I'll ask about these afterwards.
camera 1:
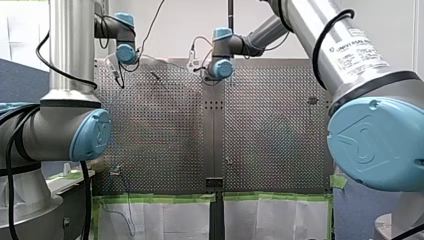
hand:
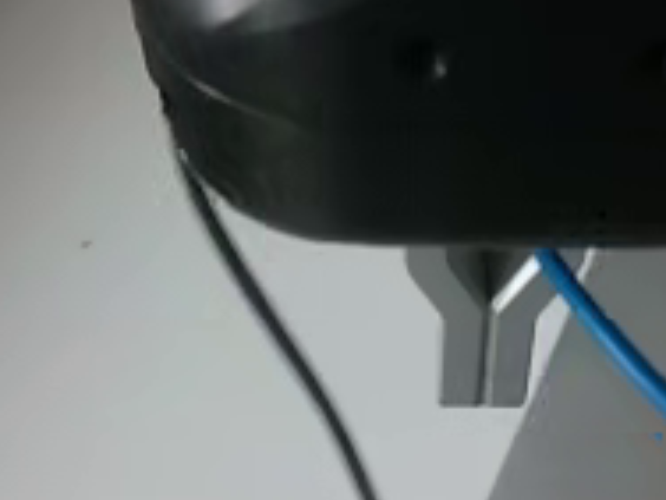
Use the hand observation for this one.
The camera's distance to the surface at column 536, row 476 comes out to 0.217 metres.
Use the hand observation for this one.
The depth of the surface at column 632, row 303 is 0.237 metres.
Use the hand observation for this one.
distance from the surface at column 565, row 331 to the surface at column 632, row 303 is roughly 0.016 metres
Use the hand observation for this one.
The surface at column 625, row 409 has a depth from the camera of 0.221 metres.
